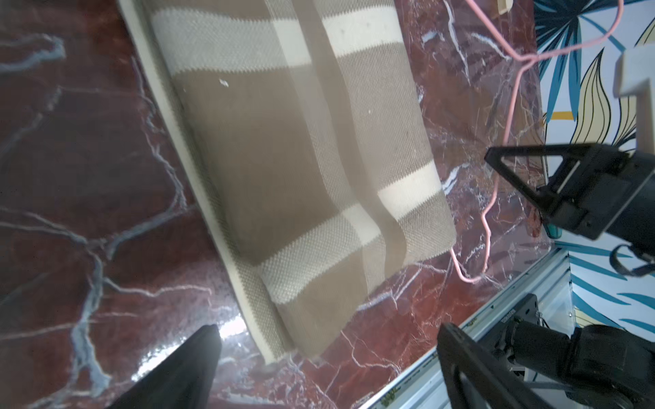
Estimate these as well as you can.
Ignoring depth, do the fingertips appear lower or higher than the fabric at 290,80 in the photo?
lower
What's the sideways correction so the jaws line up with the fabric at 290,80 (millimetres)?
27 millimetres left
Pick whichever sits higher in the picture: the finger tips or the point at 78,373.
the finger tips
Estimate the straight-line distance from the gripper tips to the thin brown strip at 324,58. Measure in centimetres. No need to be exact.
19 centimetres
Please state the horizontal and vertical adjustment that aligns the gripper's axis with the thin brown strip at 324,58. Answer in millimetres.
2 millimetres left, 103 millimetres up
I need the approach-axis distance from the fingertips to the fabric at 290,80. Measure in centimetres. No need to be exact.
13 centimetres
